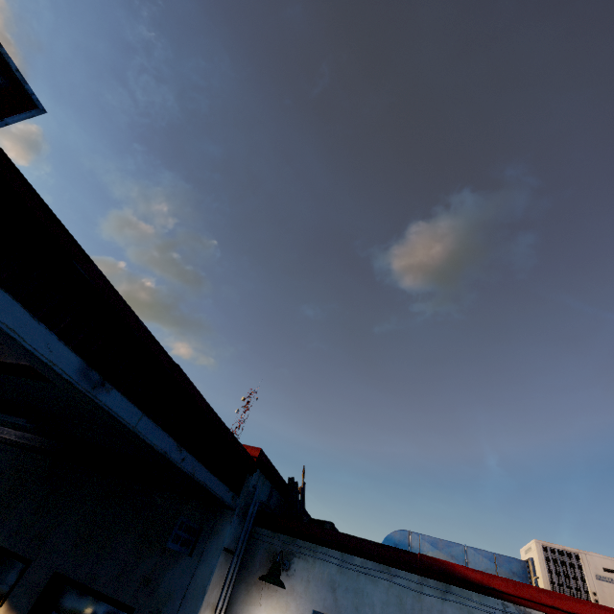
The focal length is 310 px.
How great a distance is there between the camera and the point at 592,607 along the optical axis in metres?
4.16

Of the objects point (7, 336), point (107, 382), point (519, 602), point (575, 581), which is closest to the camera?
point (7, 336)

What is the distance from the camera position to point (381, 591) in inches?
187

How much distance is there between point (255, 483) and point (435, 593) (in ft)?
10.8

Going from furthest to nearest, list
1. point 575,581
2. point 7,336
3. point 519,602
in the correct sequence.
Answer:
point 575,581 > point 519,602 > point 7,336

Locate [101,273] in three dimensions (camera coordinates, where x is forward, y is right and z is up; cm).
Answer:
(272, -182, 29)

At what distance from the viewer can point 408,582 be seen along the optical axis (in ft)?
15.6

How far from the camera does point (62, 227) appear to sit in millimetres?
2408

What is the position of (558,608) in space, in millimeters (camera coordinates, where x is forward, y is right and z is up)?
(4219, 3461, -4146)

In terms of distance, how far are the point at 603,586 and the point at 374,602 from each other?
376cm

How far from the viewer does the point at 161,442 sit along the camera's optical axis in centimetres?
356

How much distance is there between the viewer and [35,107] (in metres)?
4.00

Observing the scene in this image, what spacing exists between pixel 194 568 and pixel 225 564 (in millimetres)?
500

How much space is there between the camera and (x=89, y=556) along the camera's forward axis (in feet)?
16.8

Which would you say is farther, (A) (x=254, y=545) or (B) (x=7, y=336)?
(A) (x=254, y=545)

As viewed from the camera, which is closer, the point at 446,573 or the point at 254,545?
the point at 446,573

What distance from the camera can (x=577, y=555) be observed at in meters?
5.28

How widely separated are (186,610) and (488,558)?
5.25 meters

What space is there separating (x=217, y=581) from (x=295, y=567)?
1.29m

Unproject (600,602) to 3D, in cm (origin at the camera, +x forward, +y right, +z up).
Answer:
(484, 462, -465)

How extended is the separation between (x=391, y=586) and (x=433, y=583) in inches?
24.7

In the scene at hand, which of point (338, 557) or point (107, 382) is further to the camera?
point (338, 557)

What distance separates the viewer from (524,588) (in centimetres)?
442
